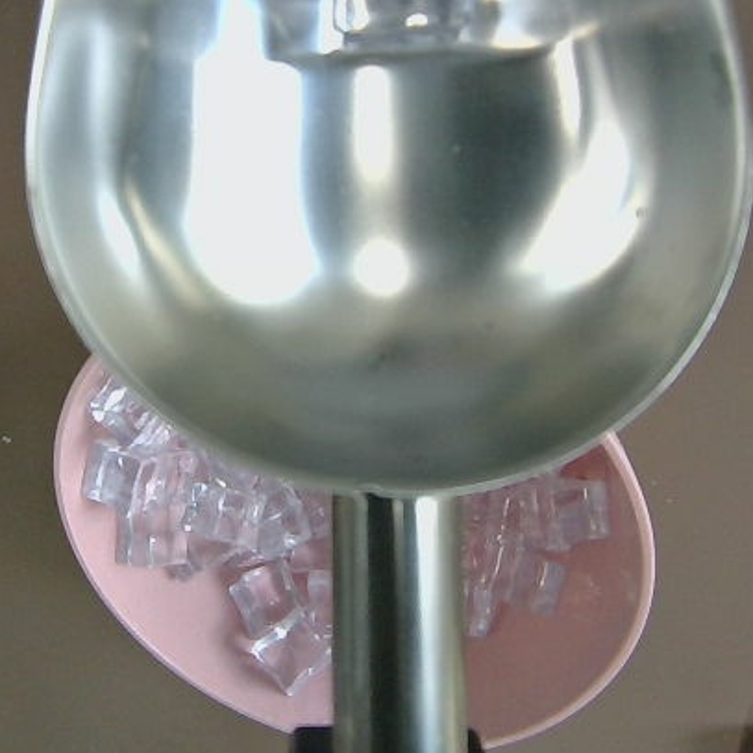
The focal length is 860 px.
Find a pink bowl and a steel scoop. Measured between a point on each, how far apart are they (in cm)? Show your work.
Pink bowl: pixel (541, 666), depth: about 30.5 cm
Steel scoop: pixel (393, 158), depth: about 14.7 cm
Offset in the image plane: about 16.8 cm
Depth offset = 30.5 - 14.7 = 15.8 cm
Distance = sqrt(offset in the image plane^2 + depth offset^2) = sqrt(16.8^2 + 15.8^2) = 23.1 cm
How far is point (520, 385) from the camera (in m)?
0.139
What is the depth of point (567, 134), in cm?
14.7
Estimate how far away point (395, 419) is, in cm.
13.2
